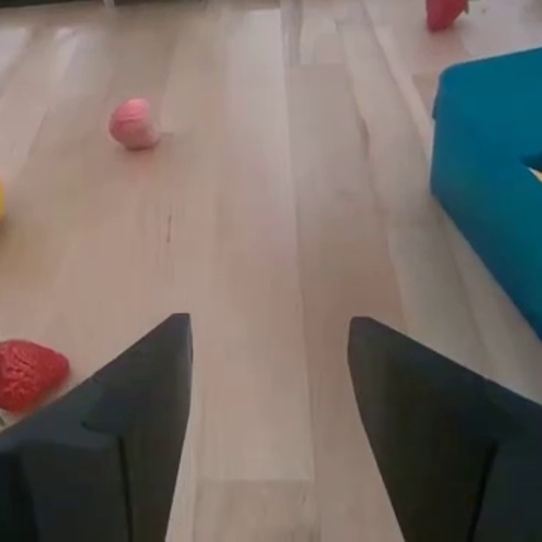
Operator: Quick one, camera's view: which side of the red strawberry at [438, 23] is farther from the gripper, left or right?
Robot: Right
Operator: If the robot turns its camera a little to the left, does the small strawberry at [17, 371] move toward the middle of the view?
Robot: Yes
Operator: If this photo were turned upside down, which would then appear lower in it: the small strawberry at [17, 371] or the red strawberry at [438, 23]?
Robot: The red strawberry
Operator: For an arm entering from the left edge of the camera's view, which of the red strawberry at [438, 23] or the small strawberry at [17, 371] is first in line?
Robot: The small strawberry
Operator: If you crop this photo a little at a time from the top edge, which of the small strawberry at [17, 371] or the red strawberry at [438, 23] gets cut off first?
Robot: The red strawberry
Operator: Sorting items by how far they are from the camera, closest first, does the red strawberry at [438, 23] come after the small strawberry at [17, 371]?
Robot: Yes
